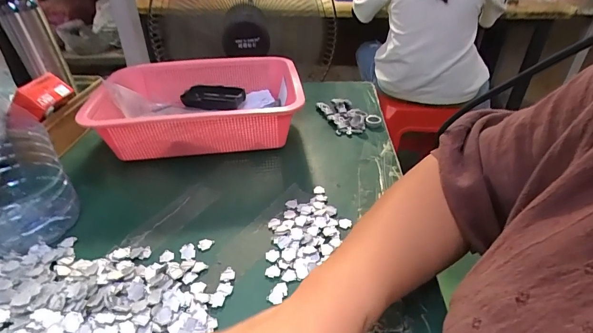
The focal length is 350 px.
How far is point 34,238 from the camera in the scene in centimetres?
37.4

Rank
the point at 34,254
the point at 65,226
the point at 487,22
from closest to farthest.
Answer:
the point at 34,254 < the point at 65,226 < the point at 487,22

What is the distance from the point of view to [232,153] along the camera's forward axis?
1.686 feet

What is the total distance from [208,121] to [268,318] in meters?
0.29

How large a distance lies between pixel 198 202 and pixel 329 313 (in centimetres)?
26.4

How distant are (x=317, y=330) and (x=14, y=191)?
16.22 inches

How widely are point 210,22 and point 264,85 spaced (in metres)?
0.15

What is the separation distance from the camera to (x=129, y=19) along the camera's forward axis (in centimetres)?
55.3

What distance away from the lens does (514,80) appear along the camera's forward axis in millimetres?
247

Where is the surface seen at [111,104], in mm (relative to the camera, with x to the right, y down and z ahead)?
(-268, -90, 509)

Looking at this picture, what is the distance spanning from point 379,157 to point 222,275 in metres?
0.28

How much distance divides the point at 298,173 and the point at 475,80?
983 mm

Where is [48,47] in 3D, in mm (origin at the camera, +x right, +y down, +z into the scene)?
(-374, -179, 530)

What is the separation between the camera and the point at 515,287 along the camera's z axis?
185mm

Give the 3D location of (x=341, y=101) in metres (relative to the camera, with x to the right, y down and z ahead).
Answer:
(0.081, -0.118, 0.634)

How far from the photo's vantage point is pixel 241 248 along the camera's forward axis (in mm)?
372

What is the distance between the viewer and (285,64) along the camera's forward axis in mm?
596

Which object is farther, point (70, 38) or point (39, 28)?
point (70, 38)

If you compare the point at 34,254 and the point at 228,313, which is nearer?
the point at 228,313

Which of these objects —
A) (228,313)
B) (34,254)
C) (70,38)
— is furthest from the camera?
(70,38)

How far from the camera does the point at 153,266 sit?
1.137 ft

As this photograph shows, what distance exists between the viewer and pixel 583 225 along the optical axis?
171 millimetres

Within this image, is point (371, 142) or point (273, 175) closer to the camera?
point (273, 175)
